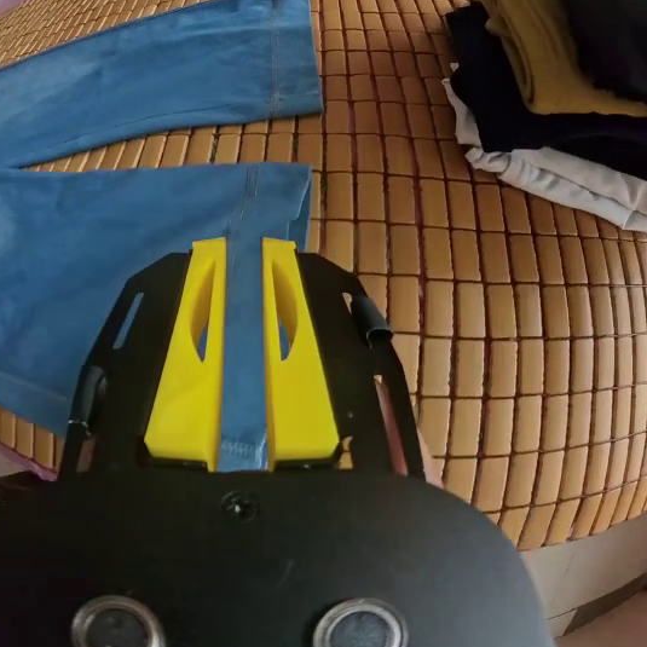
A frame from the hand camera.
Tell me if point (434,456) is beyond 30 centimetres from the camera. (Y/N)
N
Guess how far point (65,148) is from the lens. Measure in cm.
~25.2 centimetres
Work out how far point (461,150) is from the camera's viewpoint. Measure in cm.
~25.2 centimetres
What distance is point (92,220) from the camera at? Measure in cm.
~24.0 centimetres
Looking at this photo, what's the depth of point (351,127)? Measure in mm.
~256 millimetres
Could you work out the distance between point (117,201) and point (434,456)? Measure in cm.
~31.9 centimetres
